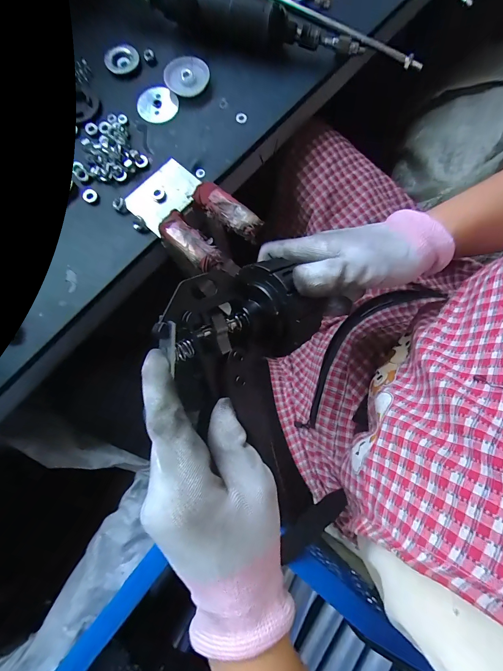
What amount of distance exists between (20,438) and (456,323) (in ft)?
1.65

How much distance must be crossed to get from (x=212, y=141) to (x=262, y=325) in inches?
9.96

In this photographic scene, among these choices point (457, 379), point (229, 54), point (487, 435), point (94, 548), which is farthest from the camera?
point (94, 548)

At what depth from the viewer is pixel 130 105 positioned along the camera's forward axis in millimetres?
351

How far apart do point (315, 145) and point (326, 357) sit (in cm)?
27.9

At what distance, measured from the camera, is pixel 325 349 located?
1.183ft

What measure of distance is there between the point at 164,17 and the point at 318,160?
23.9 cm

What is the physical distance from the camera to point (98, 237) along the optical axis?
0.31m

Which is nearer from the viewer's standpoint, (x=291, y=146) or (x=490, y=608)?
(x=490, y=608)

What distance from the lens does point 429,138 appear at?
469mm

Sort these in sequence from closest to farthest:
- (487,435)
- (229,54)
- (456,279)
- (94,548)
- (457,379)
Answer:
1. (487,435)
2. (457,379)
3. (456,279)
4. (229,54)
5. (94,548)

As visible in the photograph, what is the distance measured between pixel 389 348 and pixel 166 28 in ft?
1.47

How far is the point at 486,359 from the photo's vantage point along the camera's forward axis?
172 millimetres

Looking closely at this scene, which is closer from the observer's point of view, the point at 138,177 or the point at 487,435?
the point at 487,435

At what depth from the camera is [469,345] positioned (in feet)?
0.62

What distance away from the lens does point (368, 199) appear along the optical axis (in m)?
0.38

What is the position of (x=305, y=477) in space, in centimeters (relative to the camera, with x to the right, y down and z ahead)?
(6.4, 16.7, 35.1)

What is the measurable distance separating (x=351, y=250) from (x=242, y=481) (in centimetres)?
15.9

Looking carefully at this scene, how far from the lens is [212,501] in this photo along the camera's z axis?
148 millimetres

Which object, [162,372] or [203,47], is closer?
[162,372]

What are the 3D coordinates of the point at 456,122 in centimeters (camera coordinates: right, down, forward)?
(31.1, -32.2, 45.0)

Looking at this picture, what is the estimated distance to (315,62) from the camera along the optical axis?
1.158 ft

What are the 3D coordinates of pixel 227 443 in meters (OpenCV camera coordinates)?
(-0.013, 0.062, 0.173)
